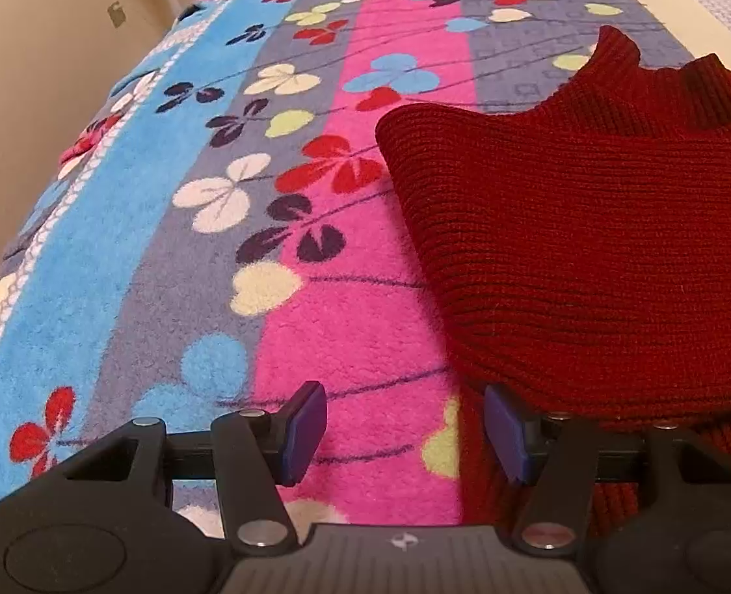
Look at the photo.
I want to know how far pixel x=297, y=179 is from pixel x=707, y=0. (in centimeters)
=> Approximately 54.9 centimeters.
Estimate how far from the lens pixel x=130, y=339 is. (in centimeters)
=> Approximately 24.8 centimeters.
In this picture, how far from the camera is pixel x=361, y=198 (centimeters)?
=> Approximately 28.1 centimeters.
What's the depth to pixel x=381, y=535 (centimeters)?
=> Approximately 6.2 centimeters.
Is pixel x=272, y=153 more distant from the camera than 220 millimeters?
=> Yes.
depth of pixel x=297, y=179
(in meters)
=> Approximately 0.305 meters.
